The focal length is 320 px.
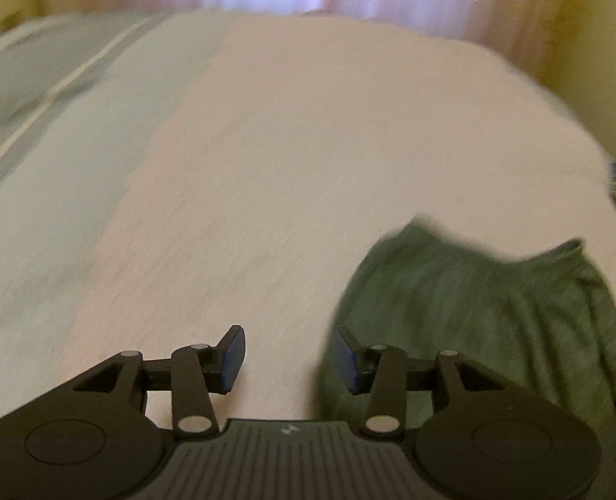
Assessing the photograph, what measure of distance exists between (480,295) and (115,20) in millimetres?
960

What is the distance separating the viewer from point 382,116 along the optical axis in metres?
0.368

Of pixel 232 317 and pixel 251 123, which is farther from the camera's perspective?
pixel 251 123

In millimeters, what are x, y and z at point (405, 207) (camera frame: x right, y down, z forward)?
(85, -37, 268)

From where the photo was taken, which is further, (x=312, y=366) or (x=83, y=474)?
(x=312, y=366)

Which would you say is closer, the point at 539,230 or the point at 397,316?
the point at 397,316

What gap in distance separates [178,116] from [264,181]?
14.5 centimetres

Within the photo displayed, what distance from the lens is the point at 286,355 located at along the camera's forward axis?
0.177 meters

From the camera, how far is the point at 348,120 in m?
0.347

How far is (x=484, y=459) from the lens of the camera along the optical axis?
44 mm

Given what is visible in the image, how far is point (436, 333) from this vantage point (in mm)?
192

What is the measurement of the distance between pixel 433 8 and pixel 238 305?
1.411m

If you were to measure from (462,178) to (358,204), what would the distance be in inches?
5.77

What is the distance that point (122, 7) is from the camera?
742mm

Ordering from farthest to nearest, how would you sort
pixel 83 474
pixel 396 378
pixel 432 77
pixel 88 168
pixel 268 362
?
1. pixel 432 77
2. pixel 88 168
3. pixel 268 362
4. pixel 396 378
5. pixel 83 474

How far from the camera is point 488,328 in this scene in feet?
0.666

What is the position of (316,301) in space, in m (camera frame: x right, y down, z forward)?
(0.006, 0.033, 0.201)

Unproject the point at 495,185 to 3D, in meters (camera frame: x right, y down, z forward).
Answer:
(0.222, -0.076, 0.323)

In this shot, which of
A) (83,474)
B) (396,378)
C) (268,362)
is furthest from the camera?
(268,362)

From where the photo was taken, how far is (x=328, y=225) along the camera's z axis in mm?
242

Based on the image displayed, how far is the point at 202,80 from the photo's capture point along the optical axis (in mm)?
368

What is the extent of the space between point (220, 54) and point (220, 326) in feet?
1.479

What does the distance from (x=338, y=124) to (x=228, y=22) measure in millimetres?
486
